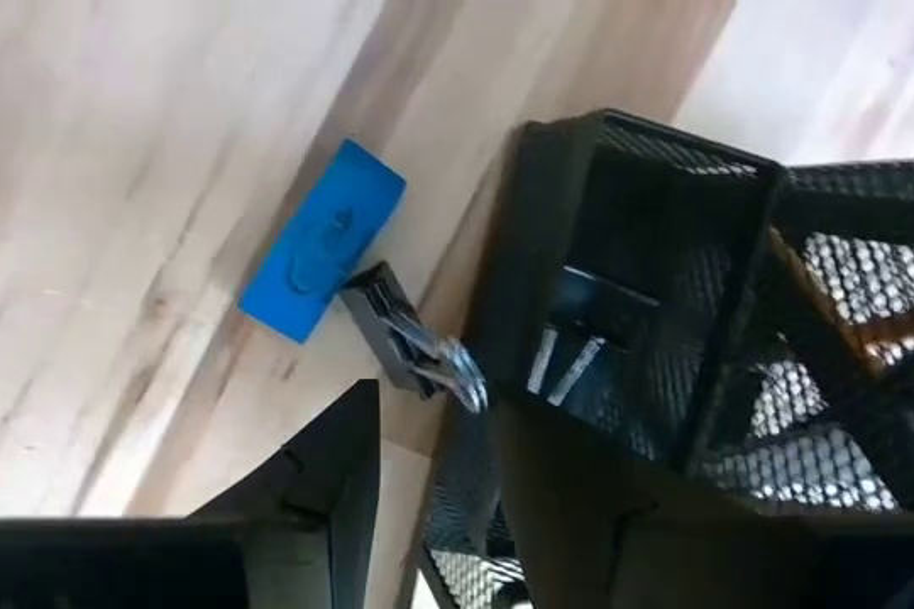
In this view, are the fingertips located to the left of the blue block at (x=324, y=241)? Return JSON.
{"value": false}
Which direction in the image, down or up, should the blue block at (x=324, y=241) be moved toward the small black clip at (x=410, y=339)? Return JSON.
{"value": "down"}
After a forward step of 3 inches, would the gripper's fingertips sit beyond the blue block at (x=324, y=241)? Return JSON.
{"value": true}
